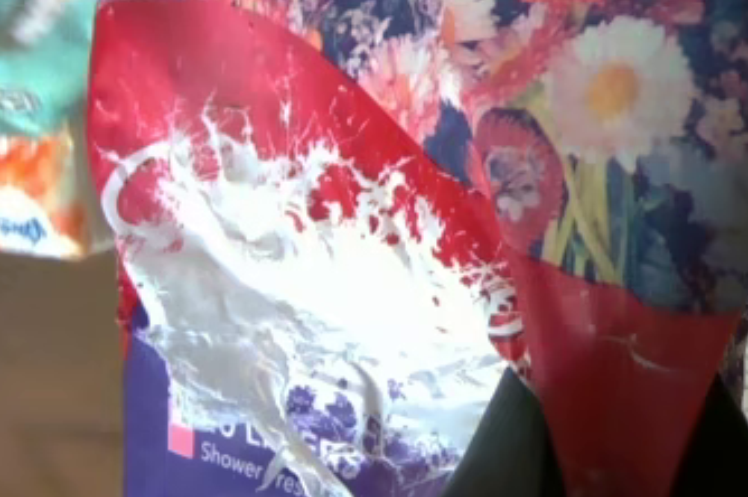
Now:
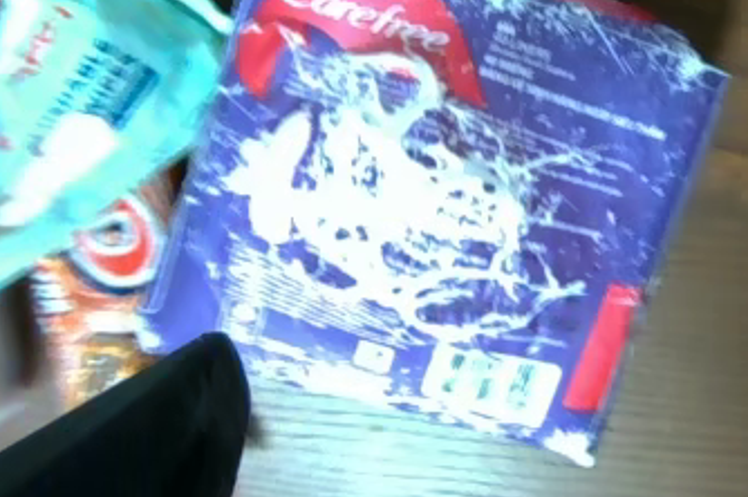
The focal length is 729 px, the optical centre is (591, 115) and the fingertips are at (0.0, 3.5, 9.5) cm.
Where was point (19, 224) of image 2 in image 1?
[30, 43]
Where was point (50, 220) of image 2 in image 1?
[57, 42]
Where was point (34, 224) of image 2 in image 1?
[44, 47]
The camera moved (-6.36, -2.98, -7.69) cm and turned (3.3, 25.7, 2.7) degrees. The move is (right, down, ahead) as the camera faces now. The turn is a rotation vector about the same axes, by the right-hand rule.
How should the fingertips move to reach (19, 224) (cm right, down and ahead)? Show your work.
Match in image 1: (30, 43)
Lens distortion: small
With the camera's turn undone = (30, 43) rotated by (-3.3, -25.7, -2.7) degrees = (-856, 106)
Disparity in x = -856 - 19 = -875 px
Pixels from centre = -856 - 591 = -1447 px
Depth = (focal length * move right - pixels from centre * move ahead) / disparity = (729 * (-6.36) - (-1447) * (-7.69)) / (-875) = (-4636.44 - 11127.43) / (-875) = -15763.87 / (-875) = 18.0 cm
Right of the camera ≈ -14.3 cm
Down from the camera ≈ 2.7 cm
From the fingertips = (right, down, depth) - fingertips = (-14.3, 2.7, 18.0) - (0.0, 3.5, 9.5) = (-14.3, -0.8, 8.5) cm
Would closing now pinch that exact spot? no
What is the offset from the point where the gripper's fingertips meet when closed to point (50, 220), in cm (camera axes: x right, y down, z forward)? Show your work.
Match in image 1: (57, 42)
Lens distortion: small
With the camera's turn undone = (57, 42) rotated by (-3.3, -25.7, -2.7) degrees = (-774, 103)
Disparity in x = -774 - 50 = -824 px
Pixels from centre = -774 - 591 = -1365 px
Depth = (focal length * move right - pixels from centre * move ahead) / disparity = (729 * (-6.36) - (-1365) * (-7.69)) / (-824) = (-4636.44 - 10496.85) / (-824) = -15133.29 / (-824) = 18.4 cm
Right of the camera ≈ -13.9 cm
Down from the camera ≈ 2.7 cm
From the fingertips = (right, down, depth) - fingertips = (-13.9, 2.7, 18.4) - (0.0, 3.5, 9.5) = (-13.9, -0.8, 8.9) cm
Would closing now pinch that exact spot? no
